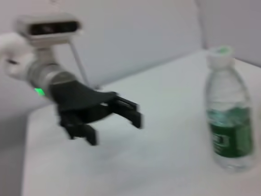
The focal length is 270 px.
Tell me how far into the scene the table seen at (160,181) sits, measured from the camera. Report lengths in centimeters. 43.1 centimeters
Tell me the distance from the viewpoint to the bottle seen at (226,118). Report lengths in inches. 14.8 inches
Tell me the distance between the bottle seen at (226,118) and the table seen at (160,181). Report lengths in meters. 0.142 meters
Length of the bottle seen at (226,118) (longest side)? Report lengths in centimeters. 18.5 centimeters
